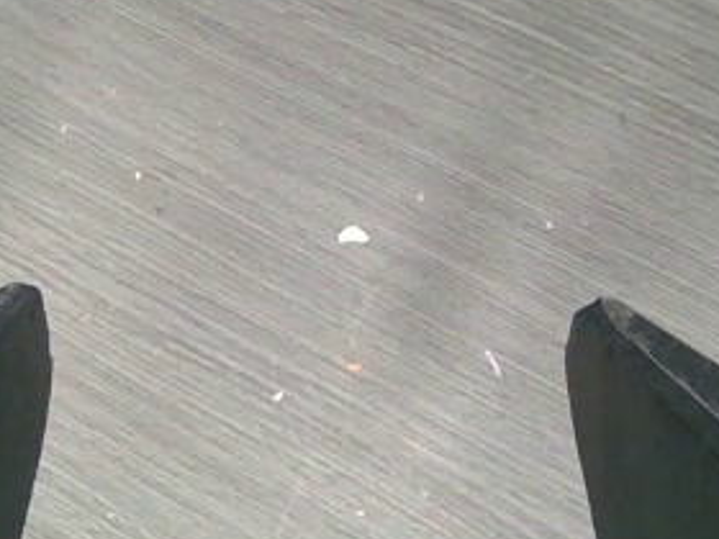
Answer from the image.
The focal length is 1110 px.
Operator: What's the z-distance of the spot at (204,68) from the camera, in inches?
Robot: 15.7in
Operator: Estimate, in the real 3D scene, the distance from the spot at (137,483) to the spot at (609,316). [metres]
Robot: 0.306m
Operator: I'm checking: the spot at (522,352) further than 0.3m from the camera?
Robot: yes
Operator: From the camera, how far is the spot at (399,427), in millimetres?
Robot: 392mm
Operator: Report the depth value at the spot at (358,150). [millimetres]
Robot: 391mm
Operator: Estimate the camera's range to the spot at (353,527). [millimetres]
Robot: 396mm
